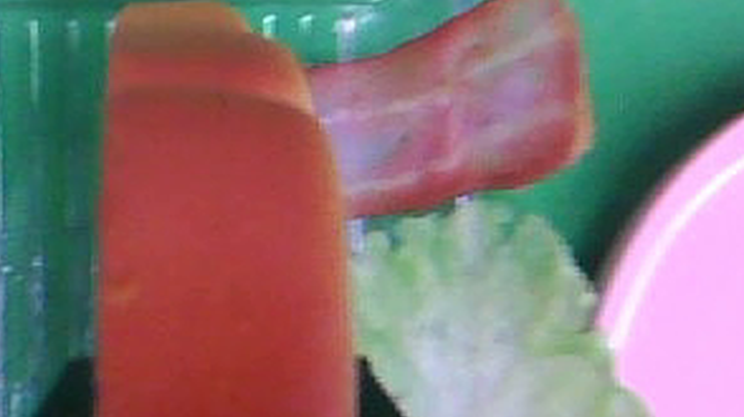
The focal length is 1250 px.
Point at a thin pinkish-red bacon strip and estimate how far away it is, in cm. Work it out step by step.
Pixel: (477, 104)
Endpoints: (435, 29), (483, 188)
Size in pixels = sqrt((483 - 435)^2 + (188 - 29)^2) = 166 px
Real size ≈ 4.2 cm
Depth = focal length * real size / size in pixels = 1250 * 4.2 / 166 = 31.6 cm
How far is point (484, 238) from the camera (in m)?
0.30
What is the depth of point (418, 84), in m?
0.32
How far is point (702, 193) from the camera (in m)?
0.35
